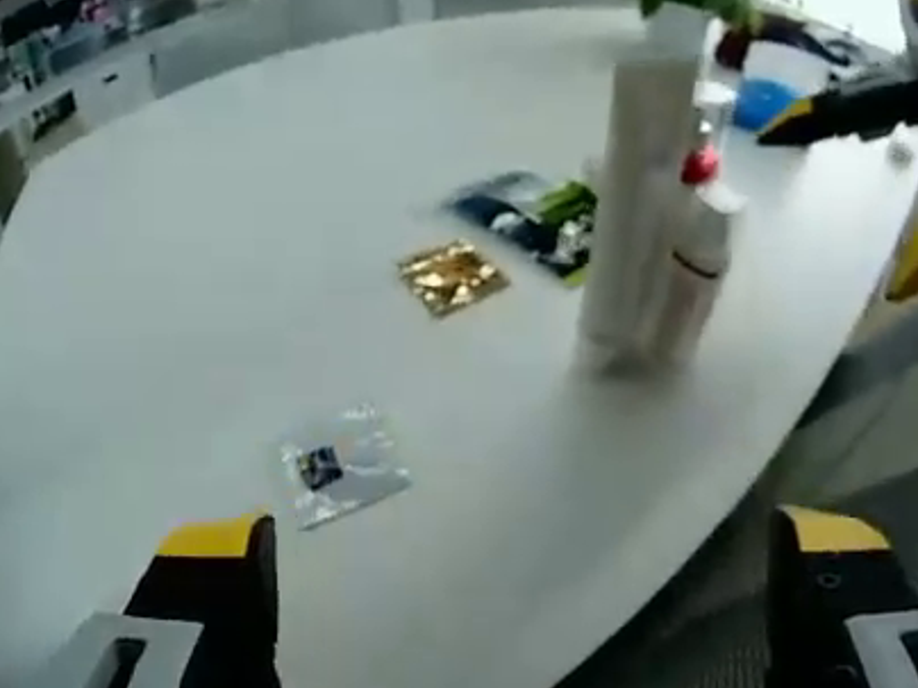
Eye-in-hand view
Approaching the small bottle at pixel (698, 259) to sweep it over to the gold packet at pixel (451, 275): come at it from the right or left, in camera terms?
right
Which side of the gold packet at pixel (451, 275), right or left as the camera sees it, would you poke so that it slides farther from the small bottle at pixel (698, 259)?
right
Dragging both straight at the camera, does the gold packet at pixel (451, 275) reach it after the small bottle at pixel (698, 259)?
yes
